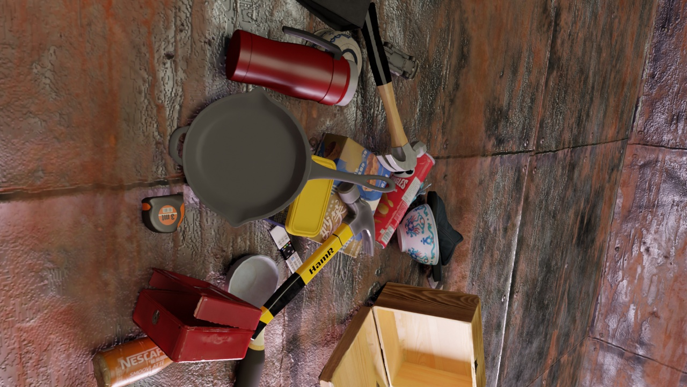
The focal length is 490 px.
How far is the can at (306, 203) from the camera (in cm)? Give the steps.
Edge pixels: (330, 159), (296, 235)
Real size across the view ≈ 14.5 cm
Size in pixels = sqrt((330 - 296)^2 + (235 - 159)^2) = 83 px
Distance from the camera = focal length * real size / size in pixels = 490 * 14.5 / 83 = 85.6 cm
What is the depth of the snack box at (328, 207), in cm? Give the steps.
Edge pixels: (356, 142), (318, 243)
Real size across the view ≈ 21.2 cm
Size in pixels = sqrt((356 - 318)^2 + (243 - 142)^2) = 108 px
Distance from the camera = focal length * real size / size in pixels = 490 * 21.2 / 108 = 96.2 cm
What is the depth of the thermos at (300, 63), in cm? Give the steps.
Edge pixels: (227, 52), (357, 84)
Real size across the view ≈ 21.2 cm
Size in pixels = sqrt((357 - 227)^2 + (84 - 52)^2) = 134 px
Distance from the camera = focal length * real size / size in pixels = 490 * 21.2 / 134 = 77.5 cm
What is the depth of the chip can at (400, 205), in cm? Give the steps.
Edge pixels: (427, 153), (377, 242)
Real size across the view ≈ 22.8 cm
Size in pixels = sqrt((427 - 377)^2 + (242 - 153)^2) = 102 px
Distance from the camera = focal length * real size / size in pixels = 490 * 22.8 / 102 = 109.5 cm
